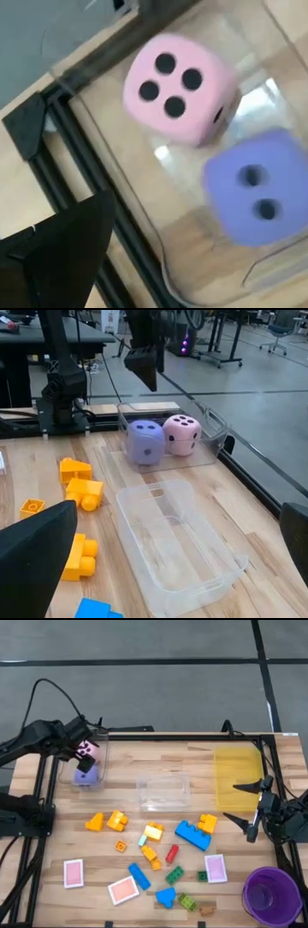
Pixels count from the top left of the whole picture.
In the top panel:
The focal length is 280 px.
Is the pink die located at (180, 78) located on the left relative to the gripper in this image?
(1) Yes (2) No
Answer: (1) Yes
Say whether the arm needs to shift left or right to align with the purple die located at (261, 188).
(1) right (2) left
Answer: (1) right
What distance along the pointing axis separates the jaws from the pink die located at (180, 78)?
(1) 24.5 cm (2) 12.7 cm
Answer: (2) 12.7 cm
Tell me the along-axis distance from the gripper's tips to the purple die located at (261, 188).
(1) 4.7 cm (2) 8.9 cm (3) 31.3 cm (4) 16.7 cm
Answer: (2) 8.9 cm
